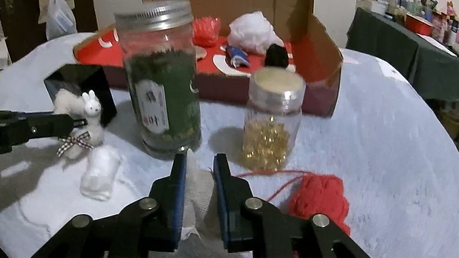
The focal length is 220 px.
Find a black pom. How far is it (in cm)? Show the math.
Position in the image: (276, 55)
Endpoints: (265, 54), (288, 57)
Size in the image = sqrt((288 - 265)^2 + (57 - 54)^2) = 23 px
Real size: about 3.4 cm
Distance from the camera = focal length * real size / size in the image = 220 * 3.4 / 23 = 32.5 cm
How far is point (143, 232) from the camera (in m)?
0.06
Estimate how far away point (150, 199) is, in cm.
7.8
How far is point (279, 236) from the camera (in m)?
0.06
